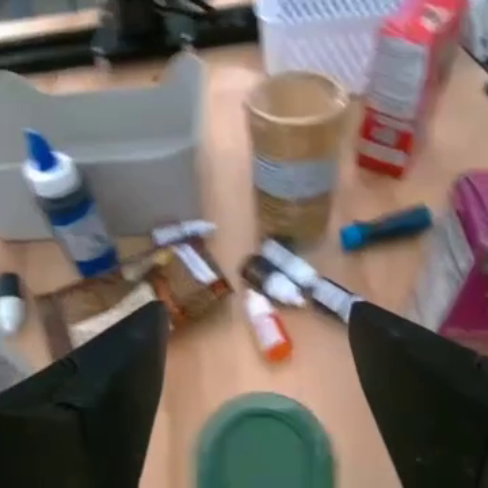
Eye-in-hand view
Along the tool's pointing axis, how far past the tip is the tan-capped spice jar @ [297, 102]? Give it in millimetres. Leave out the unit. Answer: 191
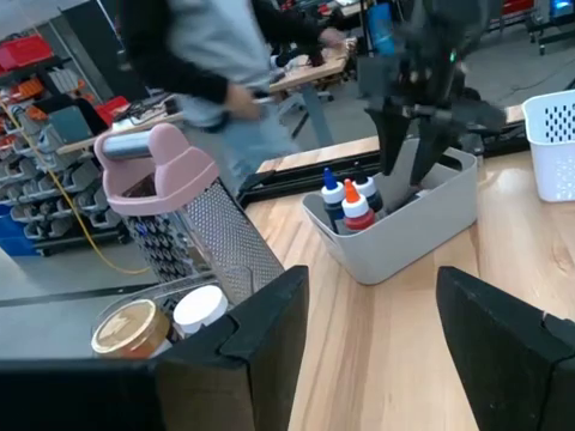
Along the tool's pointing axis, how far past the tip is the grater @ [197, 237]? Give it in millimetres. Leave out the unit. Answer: 248
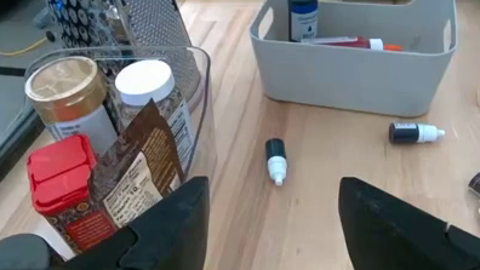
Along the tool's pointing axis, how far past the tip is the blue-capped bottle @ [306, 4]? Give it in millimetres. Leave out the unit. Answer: 363
